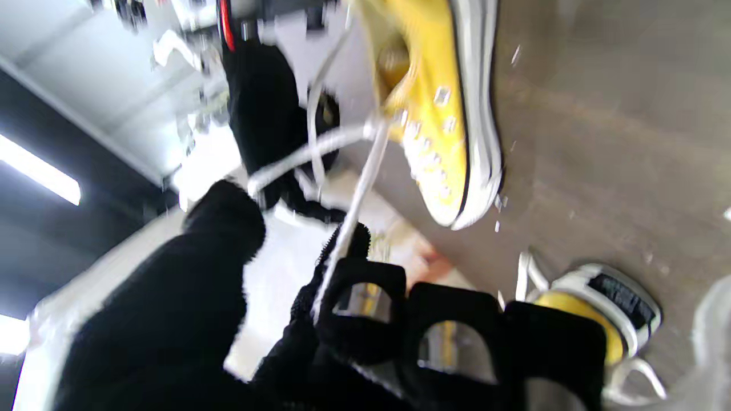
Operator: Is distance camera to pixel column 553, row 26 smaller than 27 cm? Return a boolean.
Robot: true
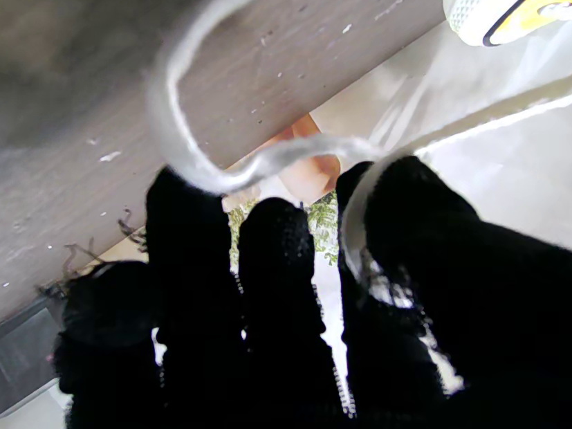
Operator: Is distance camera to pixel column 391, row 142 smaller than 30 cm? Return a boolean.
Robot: false
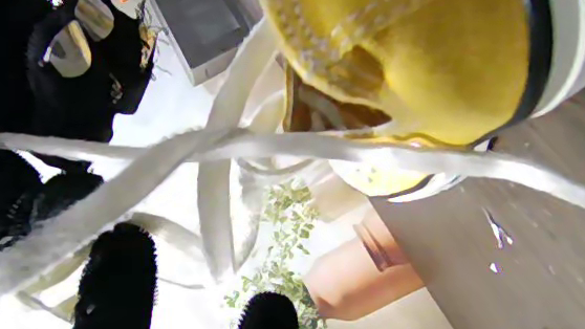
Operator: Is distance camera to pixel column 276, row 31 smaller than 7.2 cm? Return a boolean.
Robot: false
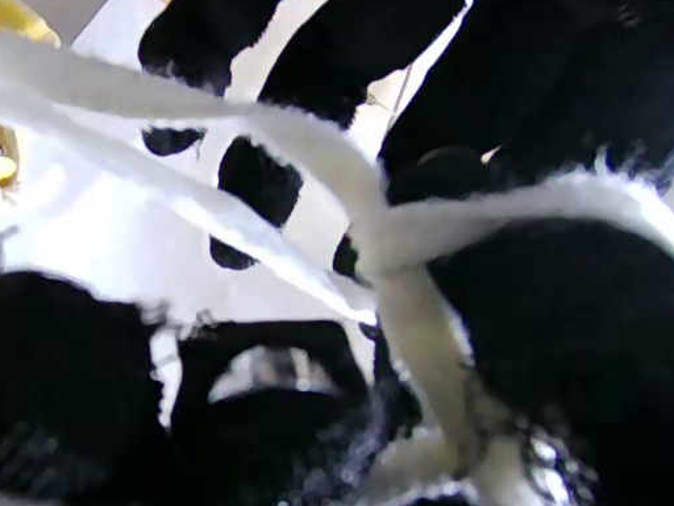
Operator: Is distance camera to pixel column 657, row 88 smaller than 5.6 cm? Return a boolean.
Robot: false
